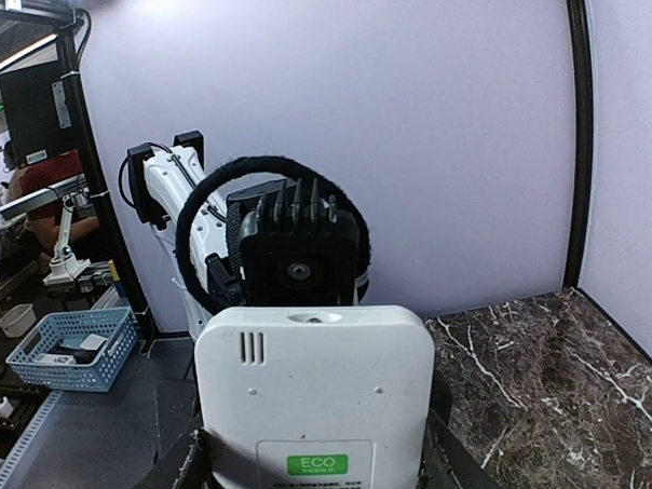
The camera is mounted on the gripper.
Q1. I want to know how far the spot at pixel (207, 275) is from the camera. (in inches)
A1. approximately 11.7 inches

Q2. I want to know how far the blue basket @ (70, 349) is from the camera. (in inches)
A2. approximately 28.0 inches

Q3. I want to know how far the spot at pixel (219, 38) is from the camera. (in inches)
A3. approximately 22.0 inches

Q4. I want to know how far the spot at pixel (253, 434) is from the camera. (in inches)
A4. approximately 3.1 inches

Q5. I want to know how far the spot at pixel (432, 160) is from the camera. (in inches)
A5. approximately 26.3 inches

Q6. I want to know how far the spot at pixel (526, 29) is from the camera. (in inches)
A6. approximately 22.3 inches

